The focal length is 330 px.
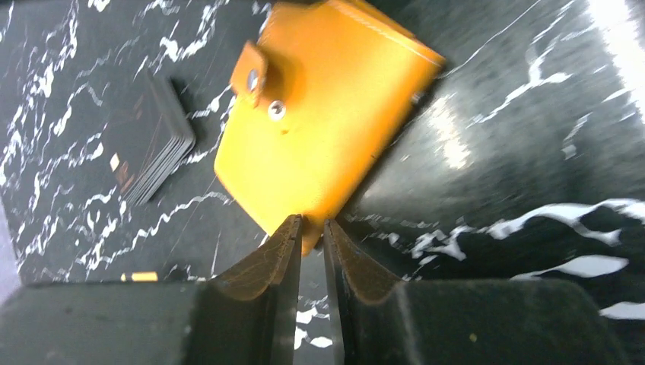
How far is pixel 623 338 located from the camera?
3.95 inches

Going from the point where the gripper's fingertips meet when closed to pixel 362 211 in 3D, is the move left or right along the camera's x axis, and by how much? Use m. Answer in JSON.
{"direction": "right", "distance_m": 0.023}

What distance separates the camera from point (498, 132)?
11.4cm

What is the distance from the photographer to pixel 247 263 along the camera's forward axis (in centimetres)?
9.1

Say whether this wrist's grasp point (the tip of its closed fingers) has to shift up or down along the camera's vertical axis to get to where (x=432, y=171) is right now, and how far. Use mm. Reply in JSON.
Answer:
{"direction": "up", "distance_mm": 23}

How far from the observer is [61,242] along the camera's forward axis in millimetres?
374

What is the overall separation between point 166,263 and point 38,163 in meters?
0.278

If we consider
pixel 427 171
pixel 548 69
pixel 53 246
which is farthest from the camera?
pixel 53 246

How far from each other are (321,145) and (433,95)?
4.8cm

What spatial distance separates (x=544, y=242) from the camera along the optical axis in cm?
10.9

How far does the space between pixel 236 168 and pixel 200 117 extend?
5.9 cm

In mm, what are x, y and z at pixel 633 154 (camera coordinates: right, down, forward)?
(92, -9, 95)

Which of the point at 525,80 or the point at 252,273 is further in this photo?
the point at 525,80

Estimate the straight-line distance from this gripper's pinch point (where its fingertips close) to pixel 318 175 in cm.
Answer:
2.4

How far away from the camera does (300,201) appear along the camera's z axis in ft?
0.484

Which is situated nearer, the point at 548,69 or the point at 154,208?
the point at 548,69

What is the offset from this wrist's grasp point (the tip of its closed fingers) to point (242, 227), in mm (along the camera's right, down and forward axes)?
(-42, 7, 45)

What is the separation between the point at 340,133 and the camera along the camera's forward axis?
131 mm

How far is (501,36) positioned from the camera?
0.362ft

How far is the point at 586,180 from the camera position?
0.332ft

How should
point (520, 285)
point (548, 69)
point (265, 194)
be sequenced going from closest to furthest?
point (520, 285) < point (548, 69) < point (265, 194)

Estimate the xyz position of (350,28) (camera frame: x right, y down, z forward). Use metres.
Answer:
(0.013, -0.060, 0.125)

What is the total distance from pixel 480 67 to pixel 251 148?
104 millimetres

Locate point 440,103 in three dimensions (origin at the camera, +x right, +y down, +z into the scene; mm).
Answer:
(47, -31, 124)

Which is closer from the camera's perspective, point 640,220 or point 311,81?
point 640,220

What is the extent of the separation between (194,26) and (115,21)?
0.336 feet
